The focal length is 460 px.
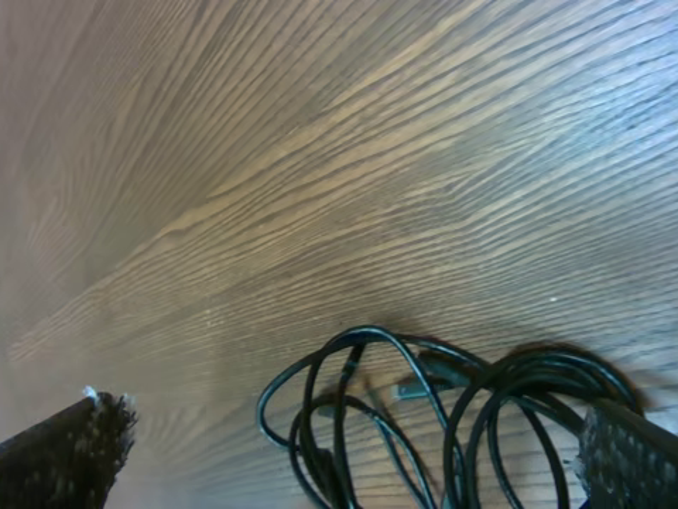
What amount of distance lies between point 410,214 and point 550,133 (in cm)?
8.2

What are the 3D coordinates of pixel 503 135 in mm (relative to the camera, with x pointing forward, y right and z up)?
(208, 76, 55)

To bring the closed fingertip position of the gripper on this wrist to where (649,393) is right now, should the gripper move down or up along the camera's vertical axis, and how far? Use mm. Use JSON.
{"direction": "down", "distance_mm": 26}

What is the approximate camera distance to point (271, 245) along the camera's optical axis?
32.8cm

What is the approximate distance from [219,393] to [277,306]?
0.434 ft

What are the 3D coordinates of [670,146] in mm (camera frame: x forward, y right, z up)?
(168, 127, 41)

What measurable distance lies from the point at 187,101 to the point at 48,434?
0.329 meters

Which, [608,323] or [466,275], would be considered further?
[466,275]

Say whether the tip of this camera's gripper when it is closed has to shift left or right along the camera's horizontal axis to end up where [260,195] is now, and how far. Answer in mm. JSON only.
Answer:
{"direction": "left", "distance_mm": 59}

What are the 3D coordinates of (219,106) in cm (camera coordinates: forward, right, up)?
(33.6, -8.6, 10.7)

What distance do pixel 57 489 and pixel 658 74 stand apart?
8.52 inches

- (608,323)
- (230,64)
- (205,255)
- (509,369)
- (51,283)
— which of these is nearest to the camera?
(608,323)

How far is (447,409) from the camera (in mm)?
259

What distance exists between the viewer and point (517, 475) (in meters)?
0.239

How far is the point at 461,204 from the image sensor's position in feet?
0.750

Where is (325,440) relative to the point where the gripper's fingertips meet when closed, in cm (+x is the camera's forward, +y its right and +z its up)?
(23.9, -1.4, -10.1)

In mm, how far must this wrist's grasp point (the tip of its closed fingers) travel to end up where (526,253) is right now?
148

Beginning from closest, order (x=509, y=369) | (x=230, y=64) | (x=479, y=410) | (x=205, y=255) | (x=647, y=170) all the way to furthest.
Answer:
(x=647, y=170)
(x=509, y=369)
(x=479, y=410)
(x=230, y=64)
(x=205, y=255)

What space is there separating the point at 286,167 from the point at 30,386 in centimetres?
77.2

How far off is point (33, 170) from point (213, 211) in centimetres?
38.4

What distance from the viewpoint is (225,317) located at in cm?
38.5

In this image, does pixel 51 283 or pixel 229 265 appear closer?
pixel 229 265

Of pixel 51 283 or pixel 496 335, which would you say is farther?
pixel 51 283

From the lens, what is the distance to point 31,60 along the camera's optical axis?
0.535m

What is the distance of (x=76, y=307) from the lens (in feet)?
1.967

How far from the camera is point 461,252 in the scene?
23.4 cm

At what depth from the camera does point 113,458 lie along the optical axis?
0.295ft
